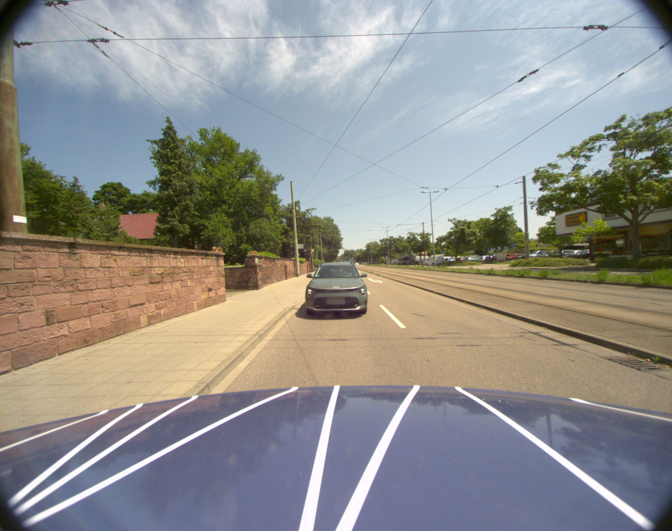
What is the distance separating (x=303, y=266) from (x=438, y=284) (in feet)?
67.6

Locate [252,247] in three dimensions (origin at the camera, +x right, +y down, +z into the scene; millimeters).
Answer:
(-11040, -2647, 30672)

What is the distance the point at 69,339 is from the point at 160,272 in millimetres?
2389

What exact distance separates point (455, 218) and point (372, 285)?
127ft

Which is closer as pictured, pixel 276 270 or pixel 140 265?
pixel 140 265

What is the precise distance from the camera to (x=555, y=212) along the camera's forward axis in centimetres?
1943

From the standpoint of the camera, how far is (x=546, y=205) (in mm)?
19724

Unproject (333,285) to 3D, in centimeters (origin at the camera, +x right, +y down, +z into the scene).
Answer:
(-10, 51, 690)

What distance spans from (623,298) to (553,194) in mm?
20354

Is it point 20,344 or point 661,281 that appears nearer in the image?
point 20,344

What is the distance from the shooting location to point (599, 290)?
31.6 ft

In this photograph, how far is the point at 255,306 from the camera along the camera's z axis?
9166 millimetres

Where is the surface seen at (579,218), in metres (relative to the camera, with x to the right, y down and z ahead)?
(28.50, -5.84, 27.76)

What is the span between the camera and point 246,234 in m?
34.3

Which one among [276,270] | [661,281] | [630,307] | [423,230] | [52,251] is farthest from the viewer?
[423,230]

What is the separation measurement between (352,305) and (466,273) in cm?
1813

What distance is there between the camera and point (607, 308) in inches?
265

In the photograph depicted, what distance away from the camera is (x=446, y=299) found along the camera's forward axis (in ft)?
32.3

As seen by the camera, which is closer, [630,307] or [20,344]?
[20,344]

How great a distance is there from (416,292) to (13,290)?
12.5 metres

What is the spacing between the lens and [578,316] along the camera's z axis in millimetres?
6075

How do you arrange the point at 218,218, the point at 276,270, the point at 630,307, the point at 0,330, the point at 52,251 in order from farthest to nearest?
1. the point at 218,218
2. the point at 276,270
3. the point at 630,307
4. the point at 52,251
5. the point at 0,330

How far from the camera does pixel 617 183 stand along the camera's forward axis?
639 inches
